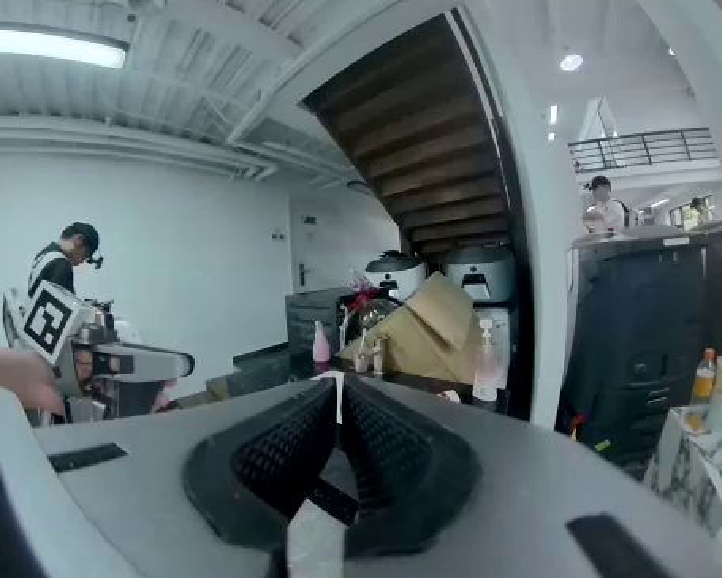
From this vantage point, how far off is the spot at pixel [274, 422]?
0.07 m
Say whether the spot at pixel [174, 257] is located less than 3.6 m from the camera that shot this.
yes
So how far away from us is the spot at pixel [170, 252] in this picture?
1.97 m
Which is nearer in depth, the spot at pixel [216, 358] or the spot at pixel [478, 173]?
the spot at pixel [478, 173]
From the spot at pixel [174, 257], how far is the spot at pixel [274, 422]?
2.71 m
